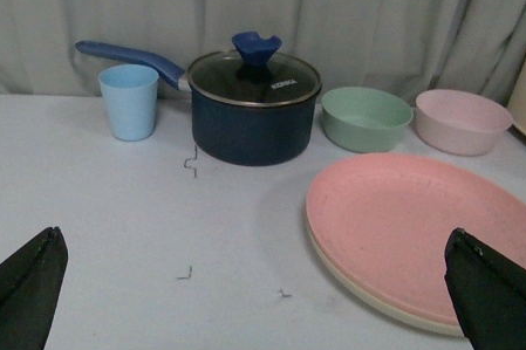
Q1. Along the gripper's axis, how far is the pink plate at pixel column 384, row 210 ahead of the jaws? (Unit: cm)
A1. 30.8 cm.

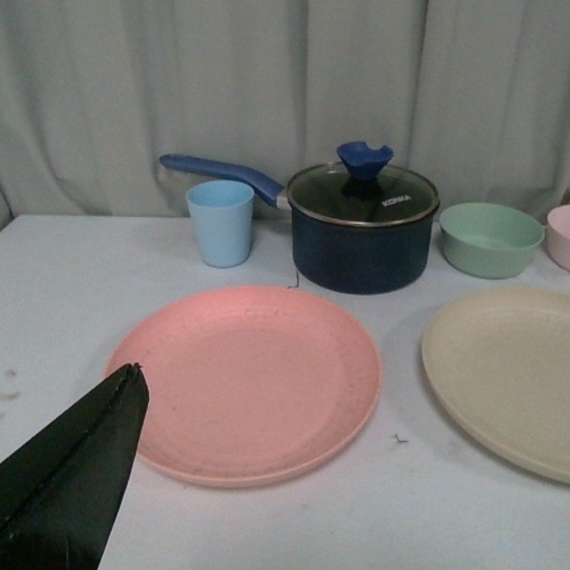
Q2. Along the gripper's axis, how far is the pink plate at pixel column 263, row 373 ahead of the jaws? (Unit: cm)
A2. 27.9 cm.

